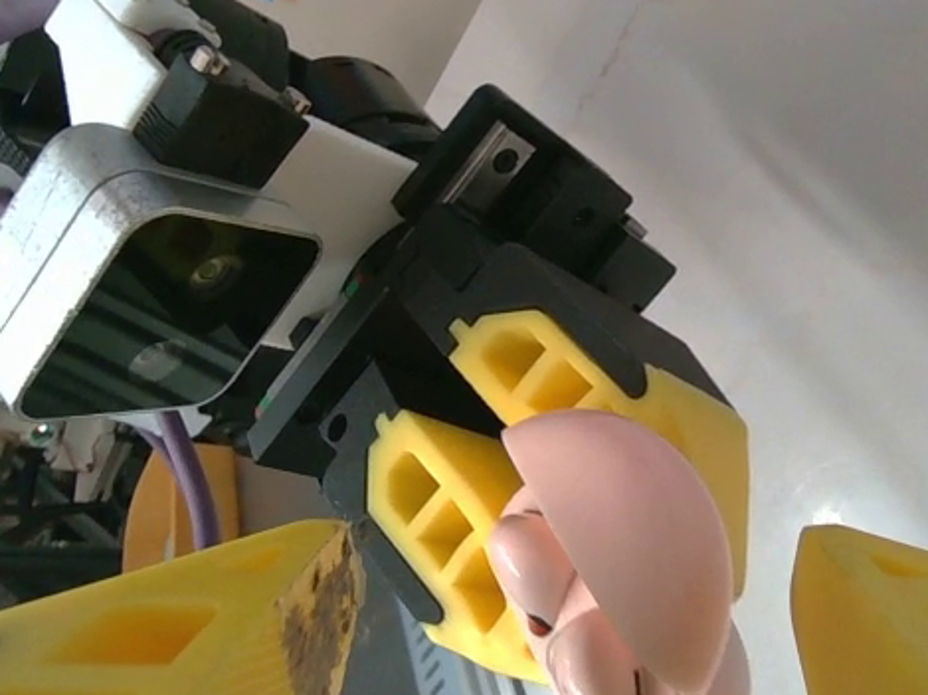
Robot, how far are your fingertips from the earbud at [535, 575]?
2.2 cm
